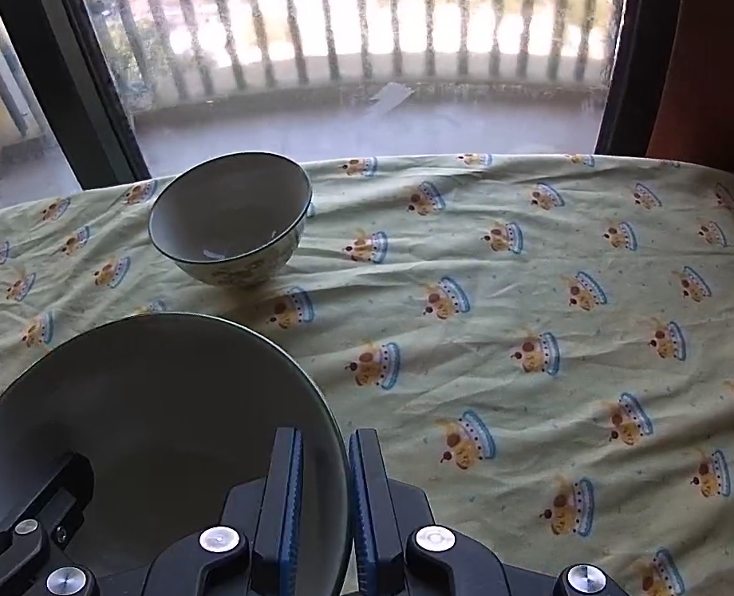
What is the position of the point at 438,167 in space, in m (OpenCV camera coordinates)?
(0.071, -0.127, 0.467)

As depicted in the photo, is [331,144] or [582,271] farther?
[331,144]

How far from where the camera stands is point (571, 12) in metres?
0.524

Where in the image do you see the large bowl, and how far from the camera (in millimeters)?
[158, 404], 135 millimeters

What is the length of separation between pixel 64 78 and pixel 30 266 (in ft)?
0.864

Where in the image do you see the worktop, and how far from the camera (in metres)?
(605, 332), 0.343 metres

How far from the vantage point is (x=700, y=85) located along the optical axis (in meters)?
0.421

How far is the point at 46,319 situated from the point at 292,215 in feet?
0.787

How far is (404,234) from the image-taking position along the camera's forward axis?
1.363 feet

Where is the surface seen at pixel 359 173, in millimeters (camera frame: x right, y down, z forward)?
(-6, -121, 469)

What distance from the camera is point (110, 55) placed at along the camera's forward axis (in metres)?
0.550

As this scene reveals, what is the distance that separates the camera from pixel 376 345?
13.53 inches

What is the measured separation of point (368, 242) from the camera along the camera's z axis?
40.9 centimetres

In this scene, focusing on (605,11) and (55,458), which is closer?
(55,458)

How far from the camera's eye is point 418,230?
41.8cm

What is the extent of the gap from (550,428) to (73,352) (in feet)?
0.910

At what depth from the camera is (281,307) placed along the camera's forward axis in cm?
36.9

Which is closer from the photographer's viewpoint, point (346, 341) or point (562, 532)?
point (562, 532)

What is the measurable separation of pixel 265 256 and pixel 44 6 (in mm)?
454
